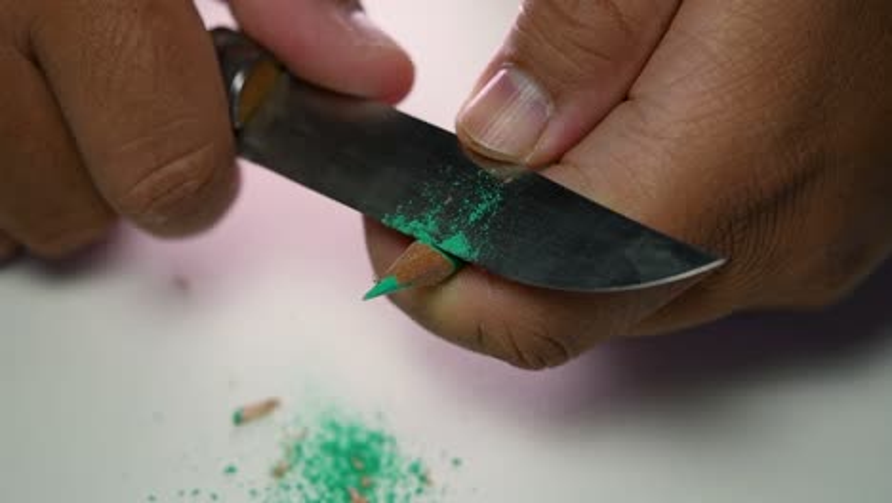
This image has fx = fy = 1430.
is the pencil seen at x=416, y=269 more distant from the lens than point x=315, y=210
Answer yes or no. No.
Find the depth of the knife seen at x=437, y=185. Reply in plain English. 10.0in.
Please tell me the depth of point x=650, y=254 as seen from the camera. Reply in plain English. 9.1in.
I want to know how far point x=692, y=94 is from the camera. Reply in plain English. That's 9.6in.
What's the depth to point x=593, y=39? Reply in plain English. I'd say 9.7in.
